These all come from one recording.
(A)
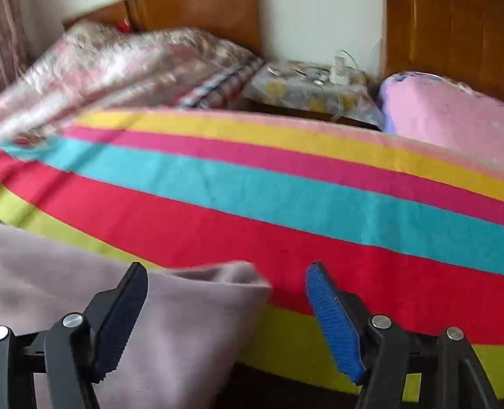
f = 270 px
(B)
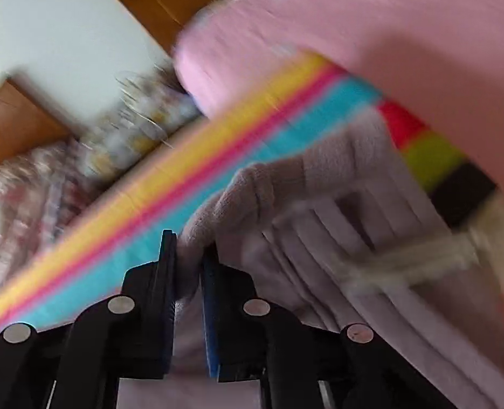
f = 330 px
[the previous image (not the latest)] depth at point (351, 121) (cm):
98.0
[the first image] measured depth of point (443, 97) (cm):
70.2
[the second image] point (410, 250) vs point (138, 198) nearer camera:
point (410, 250)
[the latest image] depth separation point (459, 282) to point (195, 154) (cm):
26.6
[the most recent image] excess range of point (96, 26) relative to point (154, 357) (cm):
112.1
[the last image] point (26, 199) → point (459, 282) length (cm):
146.2
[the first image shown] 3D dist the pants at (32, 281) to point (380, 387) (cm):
18.5
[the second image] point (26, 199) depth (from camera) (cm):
117.3
